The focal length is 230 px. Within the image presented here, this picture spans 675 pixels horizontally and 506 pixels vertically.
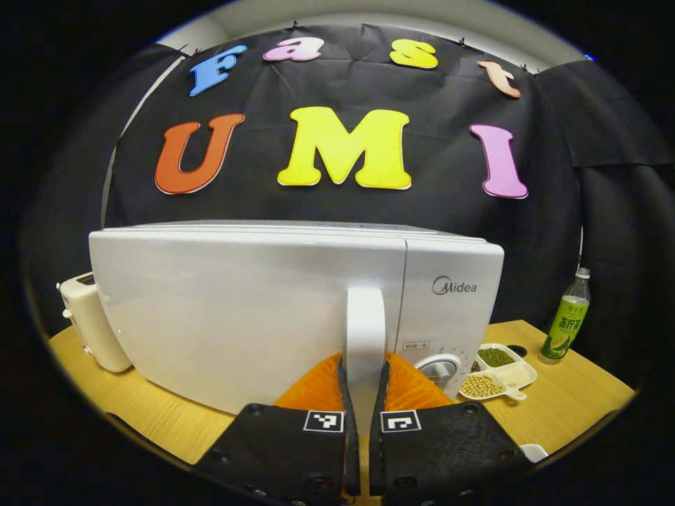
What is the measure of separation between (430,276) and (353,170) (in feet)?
1.524

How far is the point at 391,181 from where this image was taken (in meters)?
0.508

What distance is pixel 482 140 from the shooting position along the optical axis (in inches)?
18.12

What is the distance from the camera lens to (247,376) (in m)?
0.137

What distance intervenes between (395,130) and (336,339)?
58.7 centimetres

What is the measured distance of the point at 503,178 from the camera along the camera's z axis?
0.462 metres

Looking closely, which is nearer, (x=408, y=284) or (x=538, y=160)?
(x=408, y=284)

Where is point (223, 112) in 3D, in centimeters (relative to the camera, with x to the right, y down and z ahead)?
(-37.2, -48.5, 49.3)

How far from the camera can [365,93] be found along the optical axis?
0.497 m

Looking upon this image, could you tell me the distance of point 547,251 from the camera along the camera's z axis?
0.468 m

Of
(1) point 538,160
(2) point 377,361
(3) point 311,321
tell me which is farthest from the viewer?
(1) point 538,160

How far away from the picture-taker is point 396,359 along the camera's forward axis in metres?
0.119

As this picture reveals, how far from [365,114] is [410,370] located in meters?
0.648

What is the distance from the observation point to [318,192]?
526 millimetres

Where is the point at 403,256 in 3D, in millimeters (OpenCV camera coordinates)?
(37, 2, 122)

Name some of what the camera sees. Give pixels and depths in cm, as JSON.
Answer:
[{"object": "door handle", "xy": [365, 330], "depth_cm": 10.6}, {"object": "white microwave", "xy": [236, 309], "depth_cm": 12.9}]

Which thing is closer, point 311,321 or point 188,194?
point 311,321

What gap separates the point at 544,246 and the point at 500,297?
0.243 metres
